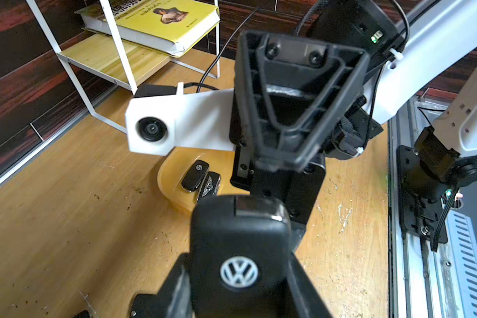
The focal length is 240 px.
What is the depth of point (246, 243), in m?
0.071
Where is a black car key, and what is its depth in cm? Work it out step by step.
Location: (196, 173)
Edge pixels: (187, 190), (202, 160)
Span in pixels = √((202 - 187)² + (190 - 160)²) = 34 px
Real span ≈ 6.3 cm
Depth = focal length × real span / span in pixels = 240 × 6.3 / 34 = 44.5 cm
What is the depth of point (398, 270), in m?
0.378
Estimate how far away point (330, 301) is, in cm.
35.2
